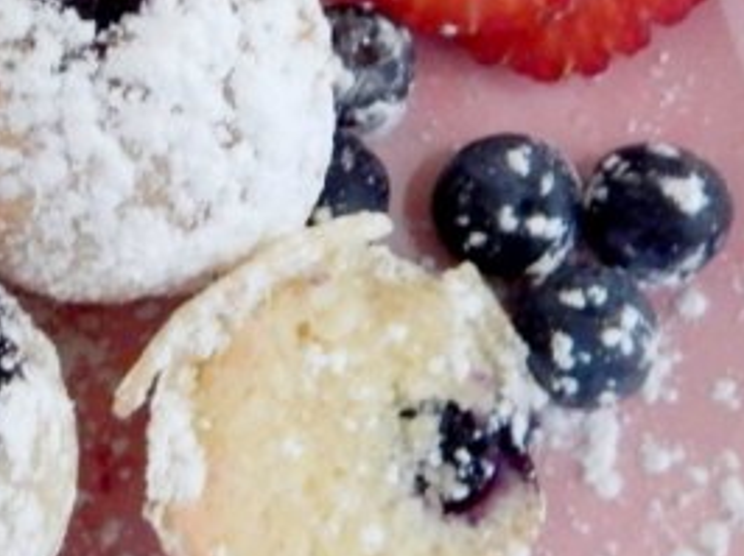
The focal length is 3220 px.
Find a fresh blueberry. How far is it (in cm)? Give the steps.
Position in the image: (655, 210)
Opposite edges: (588, 194), (731, 230)
Apparent size = sqrt((731 - 588)^2 + (230 - 194)^2) = 147 px
Physical size ≈ 1.4 cm
Distance from the camera = focal length * physical size / apparent size = 3220 * 1.4 / 147 = 30.7 cm
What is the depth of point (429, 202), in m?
0.30
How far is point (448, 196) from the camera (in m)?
0.30
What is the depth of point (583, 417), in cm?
30.0
